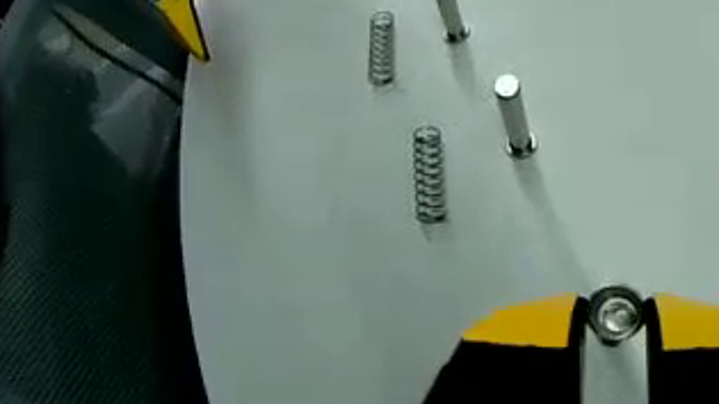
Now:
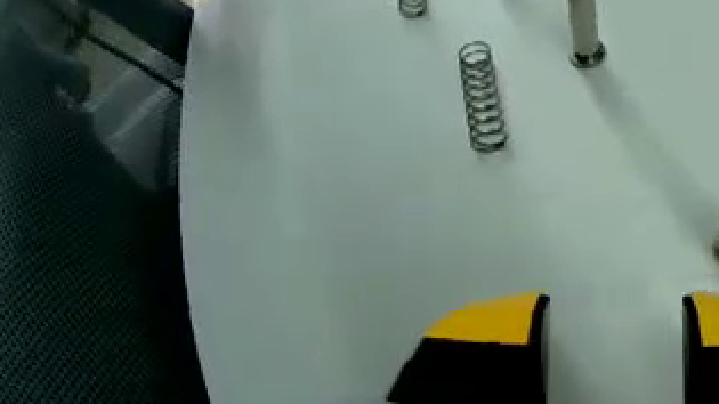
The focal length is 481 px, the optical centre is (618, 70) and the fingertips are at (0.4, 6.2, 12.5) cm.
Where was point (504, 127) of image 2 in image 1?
[445, 203]
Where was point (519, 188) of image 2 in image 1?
[452, 257]
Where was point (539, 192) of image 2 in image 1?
[468, 263]
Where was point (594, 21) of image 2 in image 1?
[526, 126]
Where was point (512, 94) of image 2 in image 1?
[454, 173]
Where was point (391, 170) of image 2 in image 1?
[354, 226]
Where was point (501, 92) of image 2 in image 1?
[445, 172]
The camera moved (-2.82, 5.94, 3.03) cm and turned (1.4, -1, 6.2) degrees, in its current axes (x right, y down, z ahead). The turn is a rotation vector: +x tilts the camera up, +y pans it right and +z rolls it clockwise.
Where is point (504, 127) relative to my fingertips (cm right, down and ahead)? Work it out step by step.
In image 1: (445, 203)
Lens distortion: too large to triangulate
Estimated depth ≈ 20.2 cm
Right of the camera ≈ -4.9 cm
Down from the camera ≈ 2.5 cm
Offset = (right, down, depth) - fingertips = (-4.9, 2.5, 20.2) - (0.4, 6.2, 12.5) = (-5.3, -3.7, 7.7) cm
Between the fingers? no
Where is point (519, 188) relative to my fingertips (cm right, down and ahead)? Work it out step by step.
In image 1: (452, 257)
Lens distortion: too large to triangulate
Estimated depth ≈ 18.5 cm
Right of the camera ≈ -3.9 cm
Down from the camera ≈ 4.7 cm
Offset = (right, down, depth) - fingertips = (-3.9, 4.7, 18.5) - (0.4, 6.2, 12.5) = (-4.3, -1.5, 6.0) cm
Between the fingers? no
